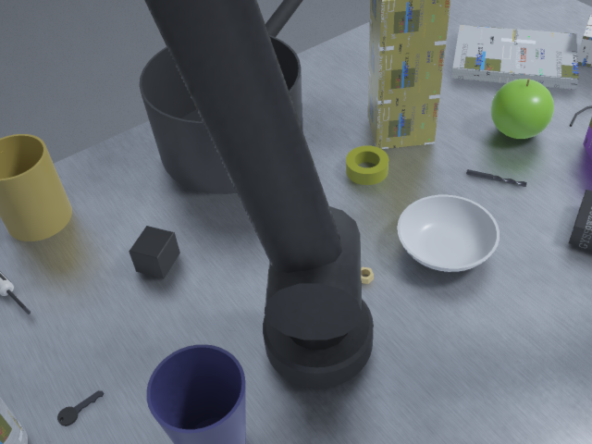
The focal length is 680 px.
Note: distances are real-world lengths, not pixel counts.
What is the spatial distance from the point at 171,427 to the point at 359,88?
0.615 metres

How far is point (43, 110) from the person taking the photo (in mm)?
2061

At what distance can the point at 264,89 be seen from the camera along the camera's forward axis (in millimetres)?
446

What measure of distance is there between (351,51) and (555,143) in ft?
1.143

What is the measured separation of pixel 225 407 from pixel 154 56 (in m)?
0.469

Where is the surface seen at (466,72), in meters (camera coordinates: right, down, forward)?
(0.247, -0.216, 0.983)

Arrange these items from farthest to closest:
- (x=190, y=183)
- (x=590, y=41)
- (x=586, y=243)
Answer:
(x=590, y=41), (x=190, y=183), (x=586, y=243)

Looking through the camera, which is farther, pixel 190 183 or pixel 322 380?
pixel 190 183

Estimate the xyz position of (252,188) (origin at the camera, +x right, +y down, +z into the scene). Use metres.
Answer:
(-0.032, -0.025, 0.499)

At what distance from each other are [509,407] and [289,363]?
0.210 meters

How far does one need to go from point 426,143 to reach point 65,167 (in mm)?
482

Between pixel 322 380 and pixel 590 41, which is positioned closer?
pixel 322 380

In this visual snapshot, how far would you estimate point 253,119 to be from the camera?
0.454m

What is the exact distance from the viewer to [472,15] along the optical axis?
43.77 inches

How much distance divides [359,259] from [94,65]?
1838 millimetres

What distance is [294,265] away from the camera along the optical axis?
0.560 metres

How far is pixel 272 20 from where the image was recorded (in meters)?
0.907

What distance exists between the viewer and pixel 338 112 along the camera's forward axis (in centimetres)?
95.6

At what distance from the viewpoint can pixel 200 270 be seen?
0.772m

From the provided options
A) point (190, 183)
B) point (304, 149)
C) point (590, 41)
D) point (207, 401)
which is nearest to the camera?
point (304, 149)

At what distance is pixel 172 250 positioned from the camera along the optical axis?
770 millimetres

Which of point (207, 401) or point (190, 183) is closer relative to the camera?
point (207, 401)

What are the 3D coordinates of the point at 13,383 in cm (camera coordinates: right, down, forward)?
(-28.5, 16.3, 68.5)
